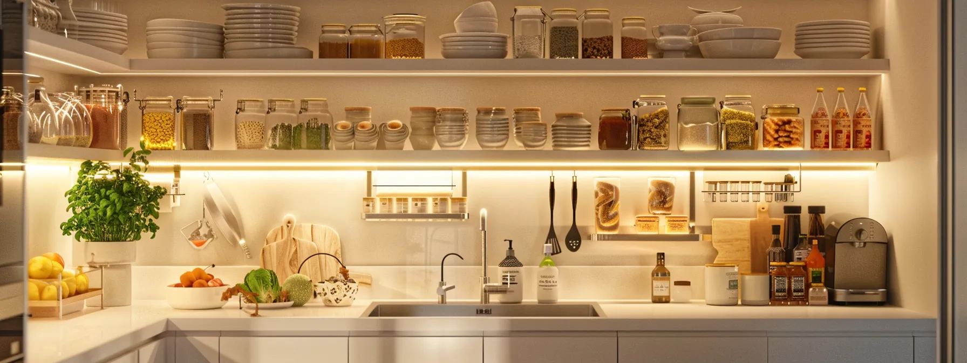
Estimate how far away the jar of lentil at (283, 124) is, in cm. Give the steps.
Edges: (282, 98), (279, 149)
Actual span ≈ 19.4 cm
Span in pixels = √((282 - 279)² + (149 - 98)²) = 51 px
Focal length ≈ 840 px
Distance from the camera = focal length · actual span / span in pixels = 840 · 19.4 / 51 = 319.5 cm
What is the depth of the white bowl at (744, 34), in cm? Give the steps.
Edges: (697, 35), (781, 33)
Actual span ≈ 31.1 cm
Span in pixels = √((781 - 697)² + (35 - 33)²) = 84 px
Distance from the camera = focal length · actual span / span in pixels = 840 · 31.1 / 84 = 311.0 cm
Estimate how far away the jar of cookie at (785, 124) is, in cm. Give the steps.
Edges: (782, 104), (782, 149)
Actual span ≈ 17.0 cm
Span in pixels = 149 - 104 = 45 px
Distance from the camera = focal length · actual span / span in pixels = 840 · 17.0 / 45 = 317.3 cm
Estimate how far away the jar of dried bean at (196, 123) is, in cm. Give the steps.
Edges: (198, 97), (198, 150)
Actual span ≈ 20.1 cm
Span in pixels = 150 - 97 = 53 px
Distance from the camera = focal length · actual span / span in pixels = 840 · 20.1 / 53 = 318.6 cm
